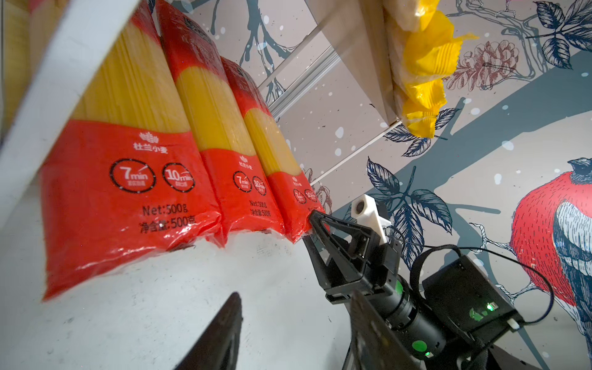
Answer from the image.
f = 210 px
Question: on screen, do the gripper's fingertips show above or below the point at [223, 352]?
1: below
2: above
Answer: 2: above

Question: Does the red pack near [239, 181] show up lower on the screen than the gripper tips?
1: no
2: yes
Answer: 1: no

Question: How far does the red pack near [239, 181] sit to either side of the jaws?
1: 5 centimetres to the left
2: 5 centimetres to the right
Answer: 1: 5 centimetres to the left

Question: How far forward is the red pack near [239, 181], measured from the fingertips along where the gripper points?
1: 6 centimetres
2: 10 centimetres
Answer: 2: 10 centimetres

